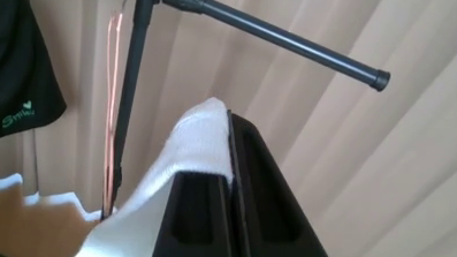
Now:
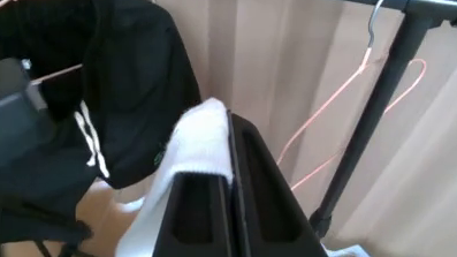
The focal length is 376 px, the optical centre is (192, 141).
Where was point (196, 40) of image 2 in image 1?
[68, 25]
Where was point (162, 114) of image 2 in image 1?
[6, 72]
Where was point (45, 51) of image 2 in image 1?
out of view
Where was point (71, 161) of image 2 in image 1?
out of view
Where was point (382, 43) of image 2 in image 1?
[213, 55]
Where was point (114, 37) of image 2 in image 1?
out of view
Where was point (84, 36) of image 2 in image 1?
out of view
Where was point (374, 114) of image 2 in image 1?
[132, 72]
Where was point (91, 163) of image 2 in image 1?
out of view
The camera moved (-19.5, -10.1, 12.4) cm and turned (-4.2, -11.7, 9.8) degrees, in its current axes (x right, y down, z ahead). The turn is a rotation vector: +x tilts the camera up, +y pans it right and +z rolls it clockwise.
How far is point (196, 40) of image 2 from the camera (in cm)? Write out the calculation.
Same point in image 1: (68, 25)
Lens distortion: small
With the camera's turn undone = (68, 25) rotated by (4.2, 11.7, -9.8) degrees = (127, 17)
Parallax in x = 127 − 196 = -69 px
Pixels from centre = 127 − 192 = -65 px
Depth = (focal length × move right − pixels from centre × move ahead) ÷ parallax = (376 × (-19.5) − (-65) × 12.4) ÷ (-69) = (-7332 − (-806)) ÷ (-69) = -6526 ÷ (-69) = 94.6 cm
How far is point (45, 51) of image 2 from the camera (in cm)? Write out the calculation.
Same point in image 1: out of view, so can't triangulate
Depth ≈ 57.1 cm
